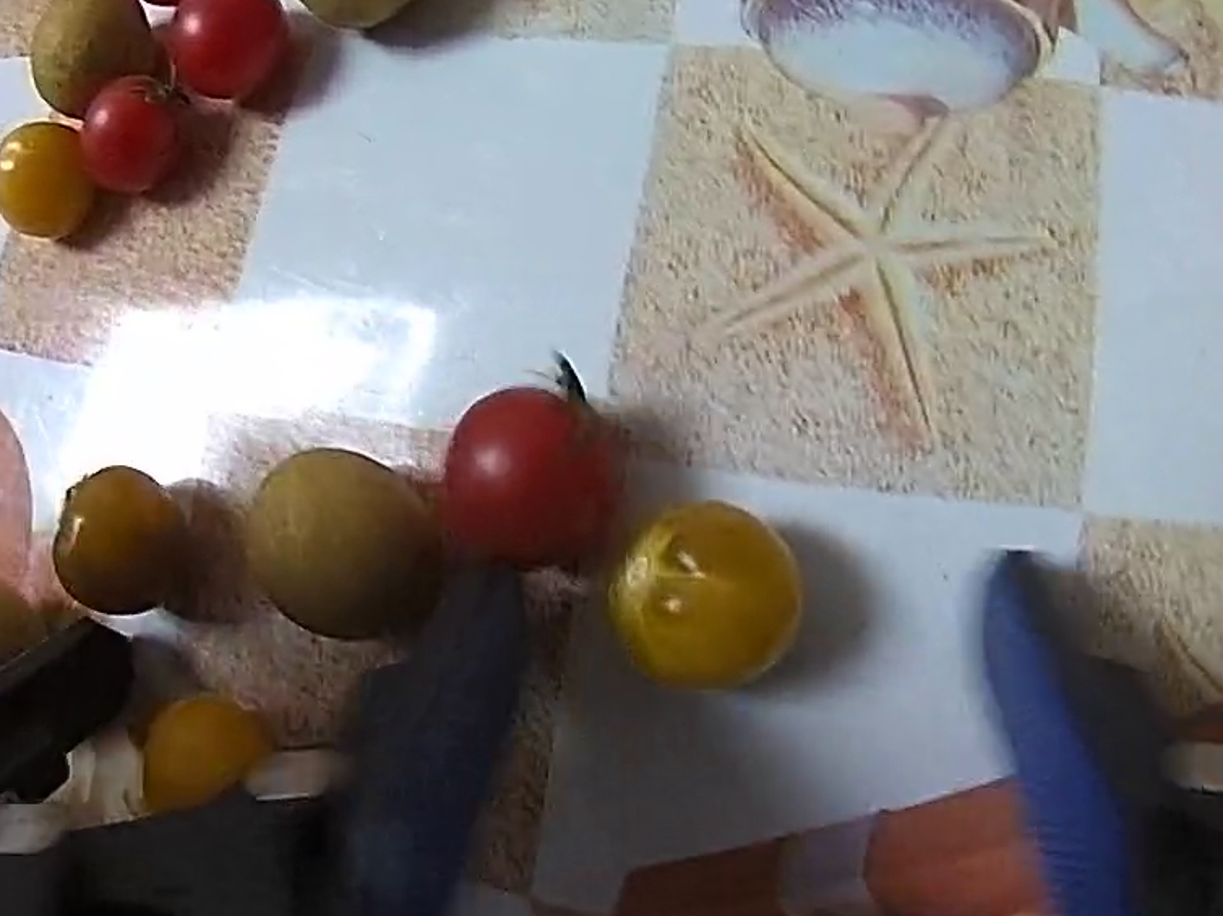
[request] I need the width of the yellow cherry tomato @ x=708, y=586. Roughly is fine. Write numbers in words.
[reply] Two centimetres
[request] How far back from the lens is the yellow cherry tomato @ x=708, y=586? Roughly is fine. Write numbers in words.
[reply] Eleven centimetres
